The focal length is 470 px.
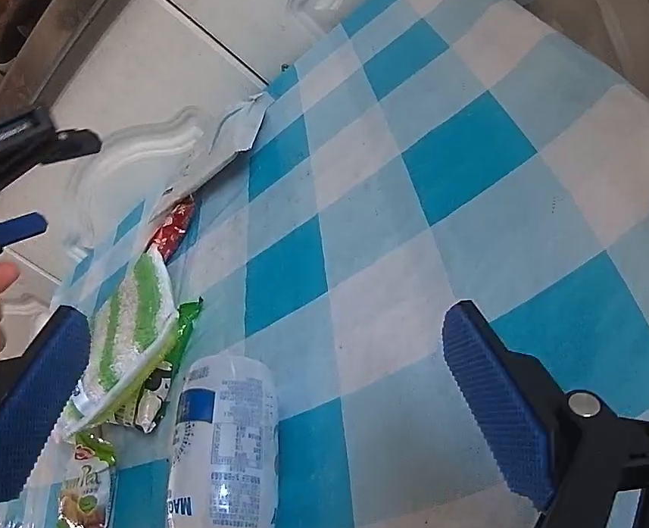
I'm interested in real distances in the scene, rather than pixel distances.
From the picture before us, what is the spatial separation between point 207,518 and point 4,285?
0.175 metres

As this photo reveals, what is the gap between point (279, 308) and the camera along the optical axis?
0.240 meters

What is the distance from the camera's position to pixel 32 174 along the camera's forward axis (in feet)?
1.506

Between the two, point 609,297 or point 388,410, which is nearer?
point 609,297

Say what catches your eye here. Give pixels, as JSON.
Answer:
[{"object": "empty clear pouch", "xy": [226, 469]}]

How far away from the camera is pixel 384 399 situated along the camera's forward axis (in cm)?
17.1

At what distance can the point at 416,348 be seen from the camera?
0.173 meters

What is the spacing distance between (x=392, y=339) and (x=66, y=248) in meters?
0.516

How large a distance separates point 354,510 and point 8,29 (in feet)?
2.188

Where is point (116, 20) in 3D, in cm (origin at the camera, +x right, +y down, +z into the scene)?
(-19.0, -21.9, 35.3)

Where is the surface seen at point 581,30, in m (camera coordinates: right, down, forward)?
(0.294, -0.238, 0.411)

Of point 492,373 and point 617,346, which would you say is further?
point 617,346

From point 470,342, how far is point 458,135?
0.136 m

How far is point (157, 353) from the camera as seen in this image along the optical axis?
0.221 metres

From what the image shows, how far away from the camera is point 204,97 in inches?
16.72

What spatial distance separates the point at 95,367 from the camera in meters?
0.230

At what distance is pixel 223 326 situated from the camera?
0.265 metres

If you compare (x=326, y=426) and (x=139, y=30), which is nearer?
(x=326, y=426)
